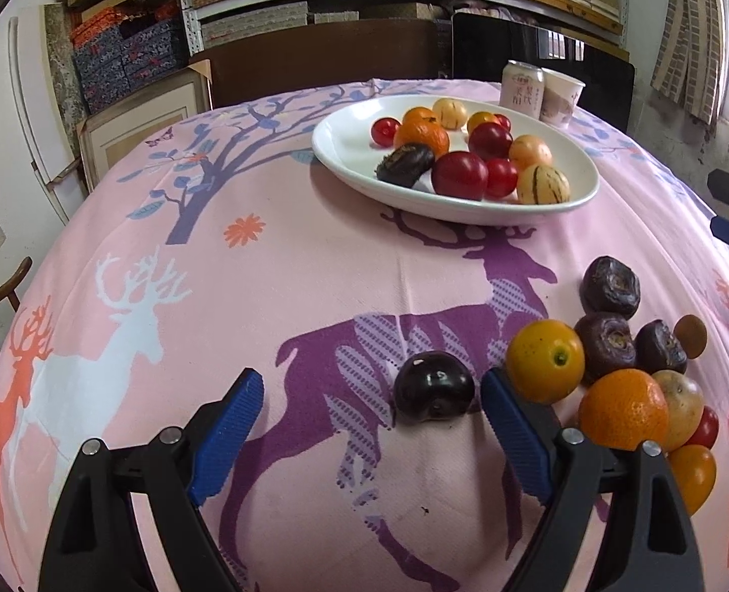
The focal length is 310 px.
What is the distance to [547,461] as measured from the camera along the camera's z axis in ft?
0.20

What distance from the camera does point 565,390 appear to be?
0.10 metres

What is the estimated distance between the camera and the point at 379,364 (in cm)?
14.0

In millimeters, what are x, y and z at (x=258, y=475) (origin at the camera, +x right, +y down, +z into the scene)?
(-44, 74, 107)

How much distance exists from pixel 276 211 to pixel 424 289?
126 millimetres

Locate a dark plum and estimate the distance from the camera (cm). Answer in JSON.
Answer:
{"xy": [433, 400], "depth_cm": 10.9}

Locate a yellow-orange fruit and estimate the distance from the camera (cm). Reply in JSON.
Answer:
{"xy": [545, 367], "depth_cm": 10.1}

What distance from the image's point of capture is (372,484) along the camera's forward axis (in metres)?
0.10

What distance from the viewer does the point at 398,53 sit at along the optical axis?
853 mm

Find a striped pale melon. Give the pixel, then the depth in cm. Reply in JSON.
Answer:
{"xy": [543, 186], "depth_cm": 16.9}

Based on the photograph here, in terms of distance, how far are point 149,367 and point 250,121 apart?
1.217ft

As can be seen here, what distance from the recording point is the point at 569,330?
4.19 inches

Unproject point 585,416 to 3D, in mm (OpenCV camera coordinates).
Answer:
(85, 47, 91)

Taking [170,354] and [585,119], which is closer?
[170,354]

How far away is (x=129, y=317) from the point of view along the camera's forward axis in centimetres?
16.0

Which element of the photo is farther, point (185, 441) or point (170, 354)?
point (170, 354)

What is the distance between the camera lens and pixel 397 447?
11.5 cm

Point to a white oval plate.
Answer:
[346, 156]

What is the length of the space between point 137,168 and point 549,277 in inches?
19.53

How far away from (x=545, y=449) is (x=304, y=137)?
34.5cm

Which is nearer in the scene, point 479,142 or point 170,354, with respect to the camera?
point 170,354
